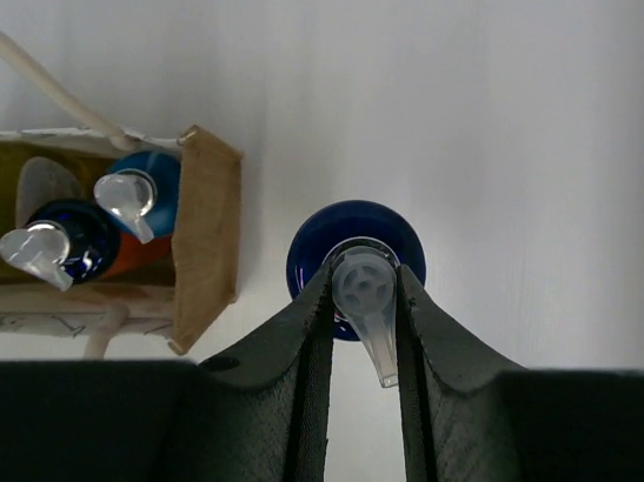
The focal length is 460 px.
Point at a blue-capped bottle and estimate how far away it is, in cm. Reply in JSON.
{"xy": [137, 192], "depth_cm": 24.8}
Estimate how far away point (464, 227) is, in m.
0.454
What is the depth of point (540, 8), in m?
0.465
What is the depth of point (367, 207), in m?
0.175
